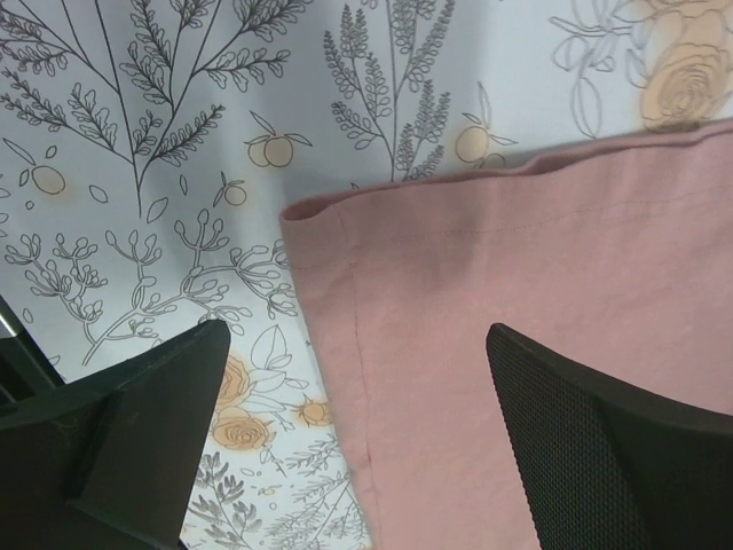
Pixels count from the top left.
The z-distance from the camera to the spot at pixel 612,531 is 7.8 cm.
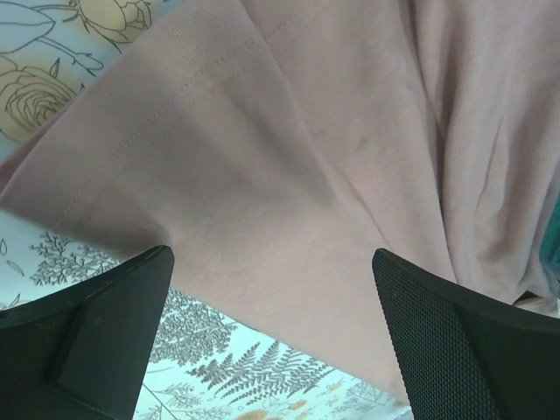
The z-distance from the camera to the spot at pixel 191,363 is 23.0 cm.
